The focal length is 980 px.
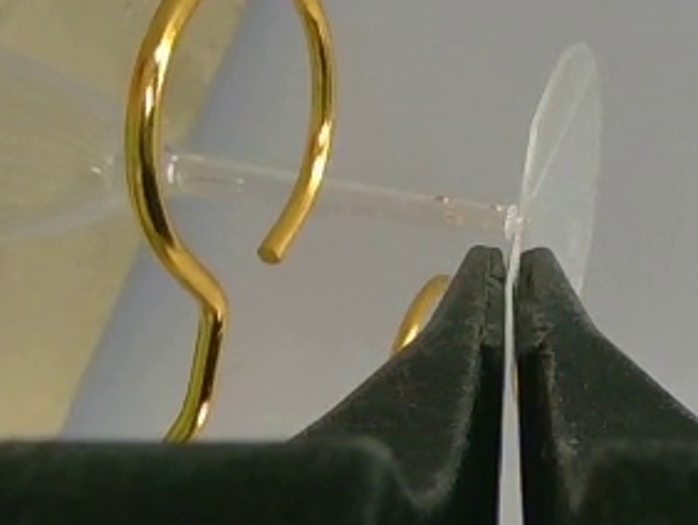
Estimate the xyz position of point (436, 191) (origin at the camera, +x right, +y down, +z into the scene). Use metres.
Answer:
(0.055, -0.044, 0.611)

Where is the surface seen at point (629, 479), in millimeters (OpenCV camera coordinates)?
(10, 8, 34)

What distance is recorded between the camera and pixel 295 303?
623 mm

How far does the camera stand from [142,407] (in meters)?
0.63

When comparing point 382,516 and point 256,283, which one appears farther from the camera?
point 256,283

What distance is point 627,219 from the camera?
56.3 centimetres

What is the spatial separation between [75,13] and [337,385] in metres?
0.26

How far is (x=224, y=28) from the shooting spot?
64.8 cm

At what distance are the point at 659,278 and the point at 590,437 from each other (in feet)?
1.63

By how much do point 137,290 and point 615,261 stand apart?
299 mm

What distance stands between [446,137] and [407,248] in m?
0.08

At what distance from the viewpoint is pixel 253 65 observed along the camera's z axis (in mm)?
677

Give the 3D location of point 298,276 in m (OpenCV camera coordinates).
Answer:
(-0.030, 0.007, 0.627)

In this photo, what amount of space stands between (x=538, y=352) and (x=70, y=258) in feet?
1.67

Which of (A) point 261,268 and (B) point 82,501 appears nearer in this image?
(B) point 82,501

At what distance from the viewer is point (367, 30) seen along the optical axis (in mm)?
667

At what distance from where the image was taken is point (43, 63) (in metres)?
0.52

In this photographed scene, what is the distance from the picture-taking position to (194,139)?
66.0 cm

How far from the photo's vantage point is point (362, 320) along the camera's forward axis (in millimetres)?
605

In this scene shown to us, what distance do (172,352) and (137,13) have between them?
208mm
